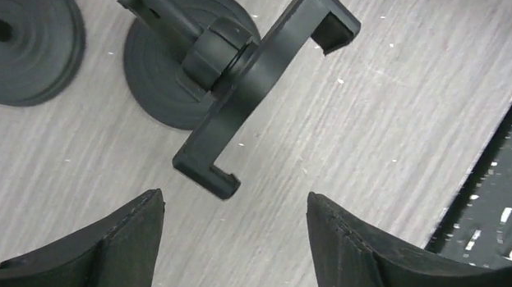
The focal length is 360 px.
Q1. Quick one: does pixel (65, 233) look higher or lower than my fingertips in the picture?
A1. lower

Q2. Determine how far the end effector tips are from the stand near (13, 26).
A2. roughly 246 millimeters

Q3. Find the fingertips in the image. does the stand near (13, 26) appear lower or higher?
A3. higher

